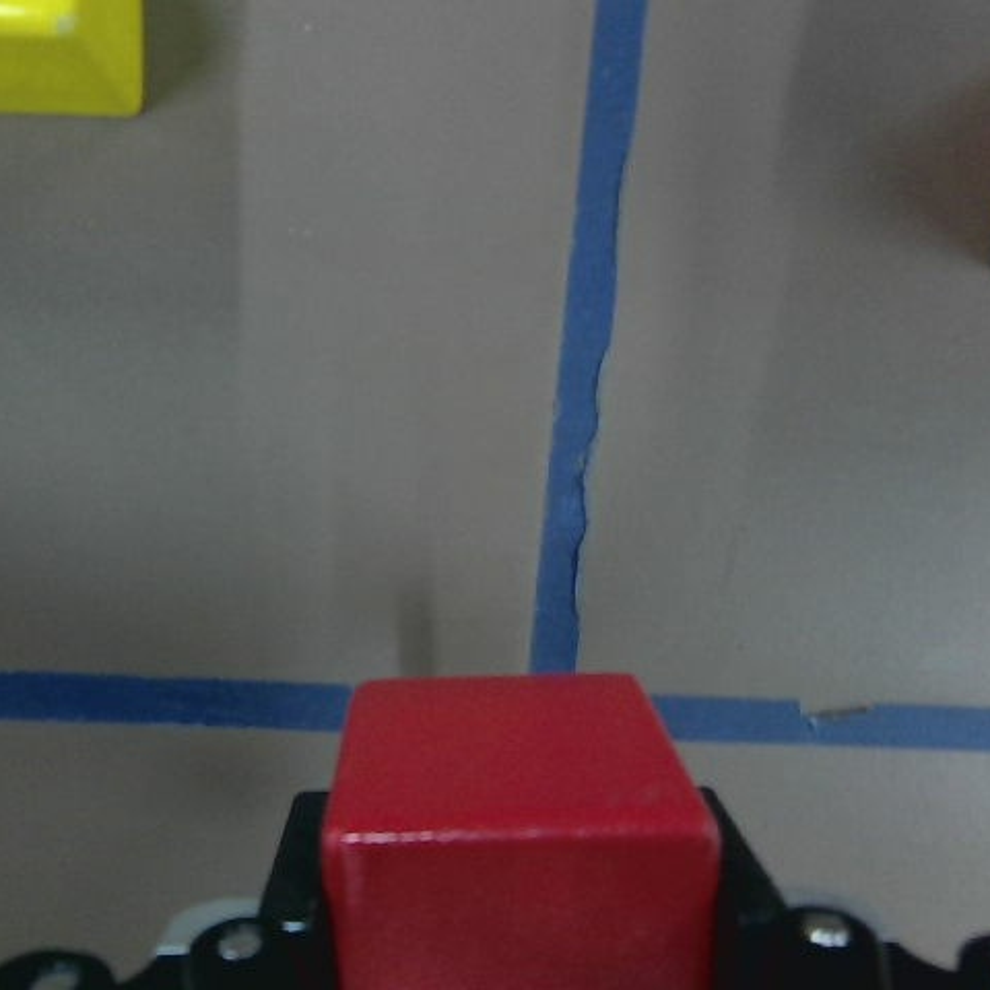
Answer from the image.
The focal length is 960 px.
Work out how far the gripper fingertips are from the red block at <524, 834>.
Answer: 43mm
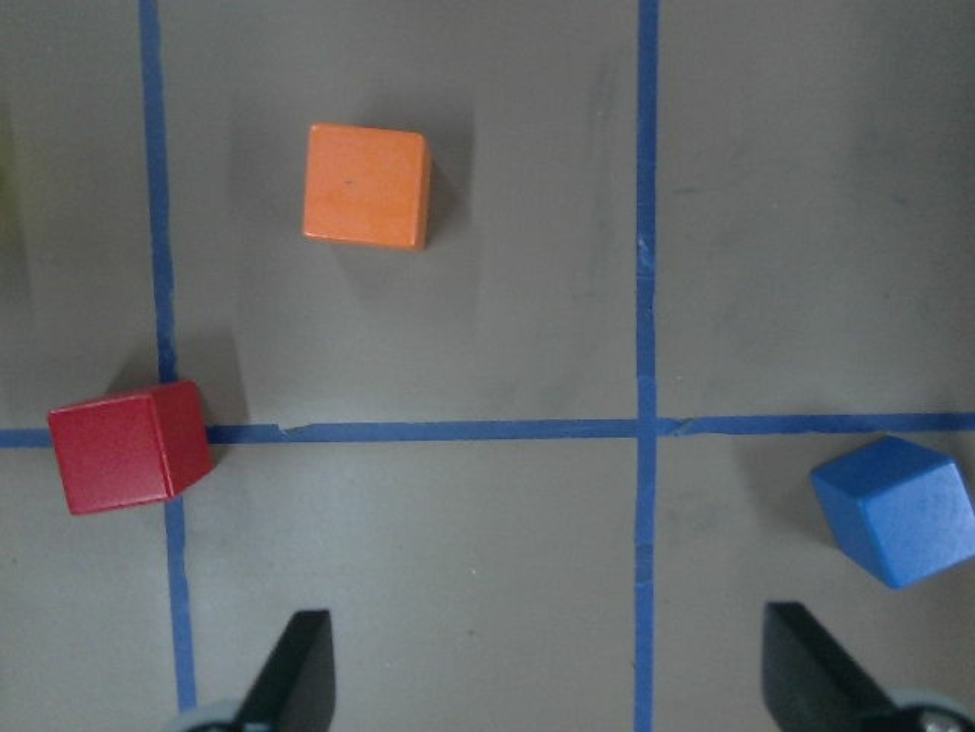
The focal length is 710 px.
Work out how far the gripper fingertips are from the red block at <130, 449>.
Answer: 232mm
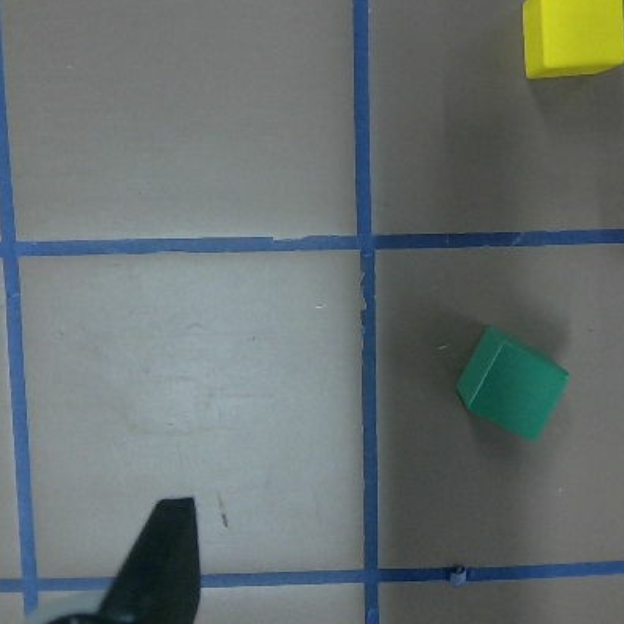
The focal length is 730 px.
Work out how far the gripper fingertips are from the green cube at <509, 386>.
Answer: 310mm
